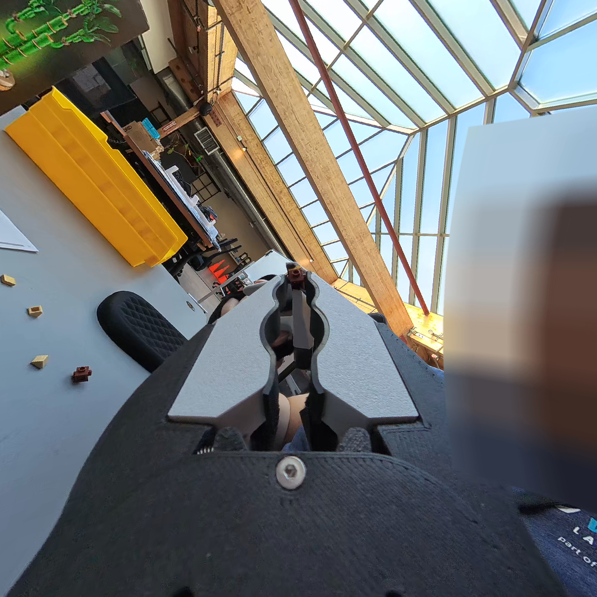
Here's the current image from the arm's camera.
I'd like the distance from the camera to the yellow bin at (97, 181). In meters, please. Roughly 0.435 m.
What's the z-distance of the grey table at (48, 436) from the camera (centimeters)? Roughly 16.1 cm.
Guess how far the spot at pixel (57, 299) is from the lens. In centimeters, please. Roughly 25.0 cm.
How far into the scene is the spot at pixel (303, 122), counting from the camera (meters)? Roughly 4.190 m.
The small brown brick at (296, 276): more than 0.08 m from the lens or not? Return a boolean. True
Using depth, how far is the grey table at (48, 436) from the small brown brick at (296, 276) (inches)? Roughly 7.5 in.
